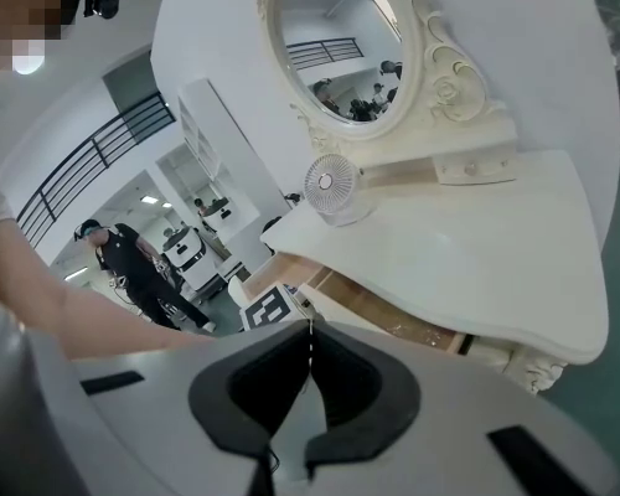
Figure out whether the spot at pixel x=207, y=77 or the spot at pixel x=332, y=213 is nearer the camera.
the spot at pixel x=332, y=213
Let me know the depth of the spot at pixel x=334, y=251.
42.4 centimeters
How far is the spot at pixel x=391, y=113 from me, looking through this camera?
41.1 centimeters
Depth ordering question: the spot at pixel x=299, y=313 in front of the spot at pixel x=439, y=151 relative to the camera? Write 1 for yes and 0 for no.
1
